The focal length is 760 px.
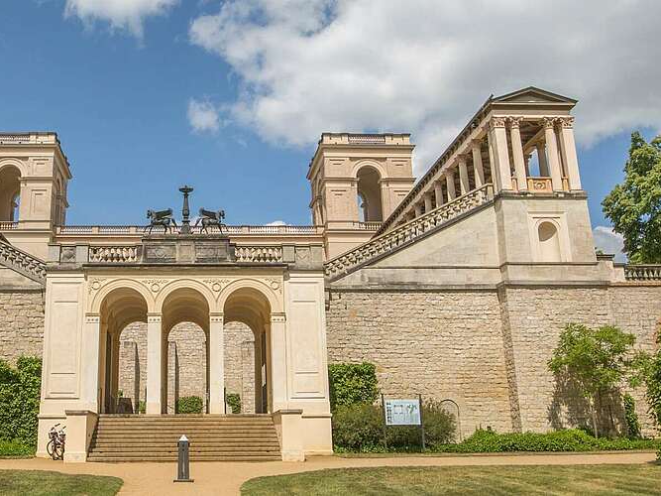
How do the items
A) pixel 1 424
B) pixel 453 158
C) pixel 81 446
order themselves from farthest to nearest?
pixel 453 158 → pixel 1 424 → pixel 81 446

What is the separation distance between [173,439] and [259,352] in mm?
7142

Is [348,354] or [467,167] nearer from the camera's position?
[348,354]

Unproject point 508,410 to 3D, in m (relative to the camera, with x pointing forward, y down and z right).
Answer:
(24.92, 5.06, 5.40)

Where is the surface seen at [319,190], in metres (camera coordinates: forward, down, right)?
(44.83, -3.33, -0.79)

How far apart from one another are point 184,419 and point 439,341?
363 inches

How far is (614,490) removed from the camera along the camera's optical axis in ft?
39.7

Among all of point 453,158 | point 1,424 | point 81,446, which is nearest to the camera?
point 81,446

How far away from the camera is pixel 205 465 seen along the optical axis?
16440 millimetres

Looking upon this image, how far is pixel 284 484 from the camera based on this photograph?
12.7 m

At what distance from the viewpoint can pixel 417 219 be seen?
2640 cm

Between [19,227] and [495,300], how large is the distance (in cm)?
2586

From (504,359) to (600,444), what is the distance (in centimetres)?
383

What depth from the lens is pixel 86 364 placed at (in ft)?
62.4

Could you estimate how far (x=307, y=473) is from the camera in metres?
14.6

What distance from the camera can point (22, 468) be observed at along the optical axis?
14988 mm

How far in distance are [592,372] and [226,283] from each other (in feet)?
36.1

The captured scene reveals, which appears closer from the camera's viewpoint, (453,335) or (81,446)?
(81,446)

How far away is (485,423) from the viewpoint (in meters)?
24.7

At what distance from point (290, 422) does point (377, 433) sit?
3253 mm

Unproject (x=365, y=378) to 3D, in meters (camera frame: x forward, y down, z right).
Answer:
(23.57, 3.97, 0.96)

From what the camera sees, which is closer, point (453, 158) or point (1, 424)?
point (1, 424)

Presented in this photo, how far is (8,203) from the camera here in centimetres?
4365
